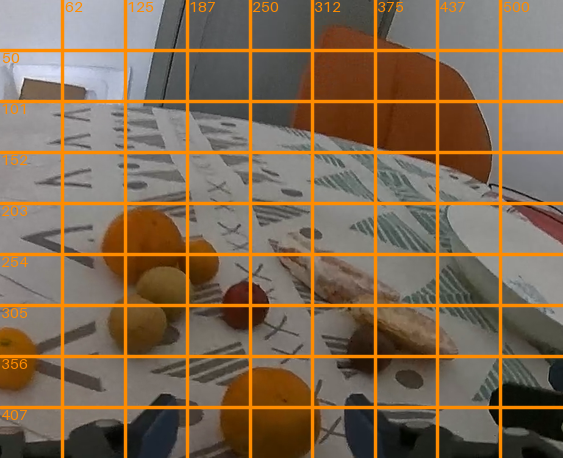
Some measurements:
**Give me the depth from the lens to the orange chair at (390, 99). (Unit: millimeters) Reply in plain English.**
896 mm.

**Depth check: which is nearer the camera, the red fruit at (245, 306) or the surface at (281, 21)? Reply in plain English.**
The red fruit at (245, 306) is closest.

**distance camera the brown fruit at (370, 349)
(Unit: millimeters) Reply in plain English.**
Close to 221 mm.

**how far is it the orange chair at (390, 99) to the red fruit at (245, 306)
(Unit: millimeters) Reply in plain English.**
Best guess: 778 mm.

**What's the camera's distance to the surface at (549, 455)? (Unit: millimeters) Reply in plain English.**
Its depth is about 74 mm.

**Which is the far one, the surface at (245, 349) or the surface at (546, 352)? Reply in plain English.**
The surface at (546, 352), I'd say.

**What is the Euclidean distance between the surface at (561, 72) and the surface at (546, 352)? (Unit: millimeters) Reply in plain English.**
~1021 mm

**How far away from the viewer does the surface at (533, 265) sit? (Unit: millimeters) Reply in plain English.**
Roughly 406 mm.

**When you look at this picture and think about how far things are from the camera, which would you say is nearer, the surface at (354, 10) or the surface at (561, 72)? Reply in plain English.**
Closer: the surface at (561, 72)

